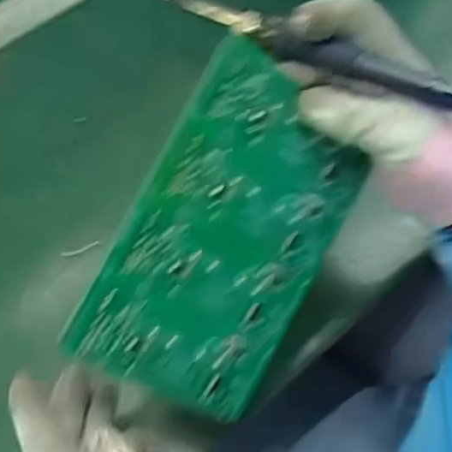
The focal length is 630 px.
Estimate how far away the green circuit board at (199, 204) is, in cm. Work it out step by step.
Endpoints: (272, 60), (107, 370)
Actual size ≈ 19.4 cm
Size in the image = √((272 − 107)² + (370 − 60)²) = 351 px
Depth = focal length × actual size / size in the image = 630 × 19.4 / 351 = 34.8 cm
